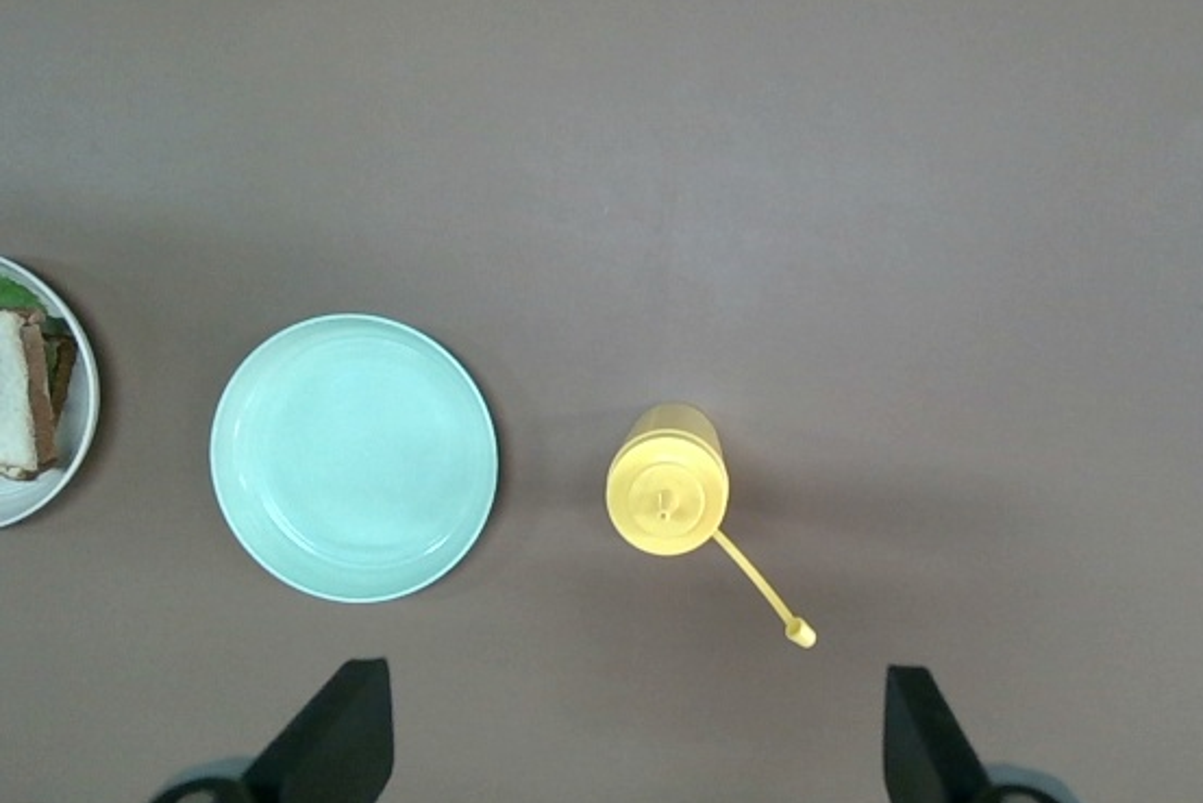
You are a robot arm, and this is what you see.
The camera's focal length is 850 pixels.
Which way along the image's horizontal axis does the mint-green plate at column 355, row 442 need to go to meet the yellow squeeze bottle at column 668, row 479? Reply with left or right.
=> right
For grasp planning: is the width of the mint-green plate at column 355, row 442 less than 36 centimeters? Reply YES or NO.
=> YES
